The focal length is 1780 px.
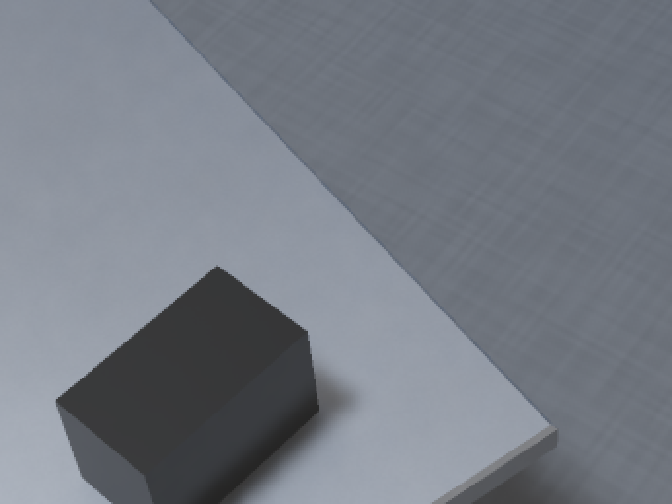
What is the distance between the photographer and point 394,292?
35.4cm

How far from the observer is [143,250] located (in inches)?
14.40

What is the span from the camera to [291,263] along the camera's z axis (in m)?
0.36

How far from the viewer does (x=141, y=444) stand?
1.003 ft

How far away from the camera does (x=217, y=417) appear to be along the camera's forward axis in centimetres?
31.0

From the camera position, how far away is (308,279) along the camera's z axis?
358 millimetres

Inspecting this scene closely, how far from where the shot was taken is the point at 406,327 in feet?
1.14

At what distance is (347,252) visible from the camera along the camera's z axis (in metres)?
0.36

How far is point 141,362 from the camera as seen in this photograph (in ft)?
1.04
